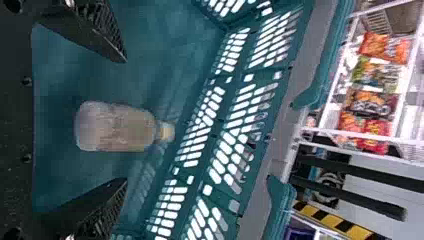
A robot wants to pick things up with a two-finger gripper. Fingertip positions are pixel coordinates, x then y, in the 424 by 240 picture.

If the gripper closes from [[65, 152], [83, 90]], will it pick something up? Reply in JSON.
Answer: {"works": false, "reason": "slips"}

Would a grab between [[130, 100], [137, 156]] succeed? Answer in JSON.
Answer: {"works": true}

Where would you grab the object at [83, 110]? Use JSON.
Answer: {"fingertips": [[133, 157], [142, 101]]}

